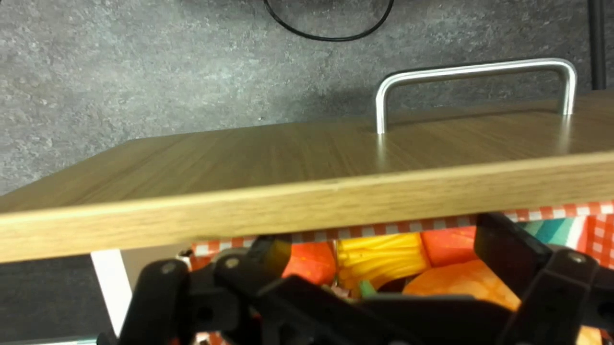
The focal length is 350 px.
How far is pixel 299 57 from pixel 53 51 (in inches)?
25.28

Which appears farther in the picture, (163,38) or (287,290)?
(163,38)

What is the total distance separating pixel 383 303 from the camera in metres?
0.10

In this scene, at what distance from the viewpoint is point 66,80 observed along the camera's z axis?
94.0cm

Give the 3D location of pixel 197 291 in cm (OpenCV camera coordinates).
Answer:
(-3.0, 3.2, 9.6)

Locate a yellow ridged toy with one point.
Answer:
(383,259)

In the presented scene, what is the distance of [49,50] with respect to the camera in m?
0.92

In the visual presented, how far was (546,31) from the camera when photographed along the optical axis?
92.6 centimetres

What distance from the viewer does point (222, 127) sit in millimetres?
980

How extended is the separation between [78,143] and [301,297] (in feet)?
3.65

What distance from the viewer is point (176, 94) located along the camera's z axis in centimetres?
95.4

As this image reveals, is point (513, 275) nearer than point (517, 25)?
Yes

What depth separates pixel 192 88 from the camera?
95.0 centimetres

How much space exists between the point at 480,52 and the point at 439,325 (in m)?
1.02

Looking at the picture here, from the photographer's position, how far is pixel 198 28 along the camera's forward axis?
910 mm

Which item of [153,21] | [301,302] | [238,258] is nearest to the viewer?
[301,302]

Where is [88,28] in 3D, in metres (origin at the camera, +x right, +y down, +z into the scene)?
(-0.568, -0.374, 0.906)

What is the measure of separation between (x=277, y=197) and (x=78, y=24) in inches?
41.06
